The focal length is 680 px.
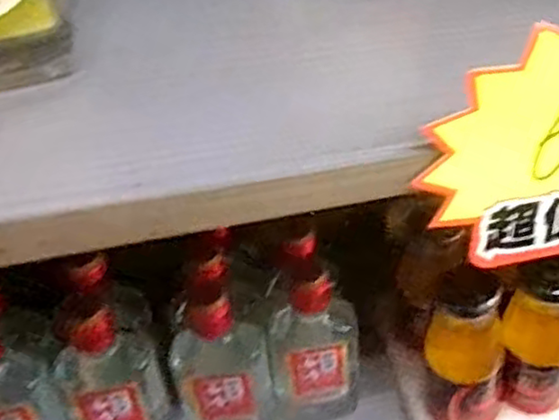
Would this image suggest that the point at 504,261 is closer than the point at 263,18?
Yes

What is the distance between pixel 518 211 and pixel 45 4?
19.0cm

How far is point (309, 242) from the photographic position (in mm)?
461

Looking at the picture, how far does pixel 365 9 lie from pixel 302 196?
0.218m

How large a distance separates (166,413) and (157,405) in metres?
0.020

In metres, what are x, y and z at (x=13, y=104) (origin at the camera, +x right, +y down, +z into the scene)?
(-0.100, -0.042, 0.286)

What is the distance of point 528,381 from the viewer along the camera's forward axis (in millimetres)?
452

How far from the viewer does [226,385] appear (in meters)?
0.463

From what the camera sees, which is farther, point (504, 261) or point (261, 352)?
point (261, 352)

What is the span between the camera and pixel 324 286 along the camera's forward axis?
1.432 ft

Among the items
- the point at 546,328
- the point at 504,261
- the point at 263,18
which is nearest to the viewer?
the point at 504,261

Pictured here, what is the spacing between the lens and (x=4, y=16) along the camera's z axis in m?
0.258

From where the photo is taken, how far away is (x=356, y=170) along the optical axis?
0.759 ft

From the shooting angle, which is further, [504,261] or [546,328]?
[546,328]

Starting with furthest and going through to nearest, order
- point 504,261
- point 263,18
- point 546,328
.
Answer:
point 546,328, point 263,18, point 504,261

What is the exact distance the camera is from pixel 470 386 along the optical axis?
17.53 inches

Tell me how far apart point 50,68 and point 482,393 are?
328 millimetres

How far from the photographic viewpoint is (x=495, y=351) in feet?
1.456

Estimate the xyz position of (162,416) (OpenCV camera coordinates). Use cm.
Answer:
(-7.7, 14.2, 51.0)

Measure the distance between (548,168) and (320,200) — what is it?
8.5cm

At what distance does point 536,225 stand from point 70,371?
308 mm

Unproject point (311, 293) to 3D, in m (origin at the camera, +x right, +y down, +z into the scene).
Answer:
(0.022, 0.052, 0.436)

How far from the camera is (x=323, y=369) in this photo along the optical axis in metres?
0.474
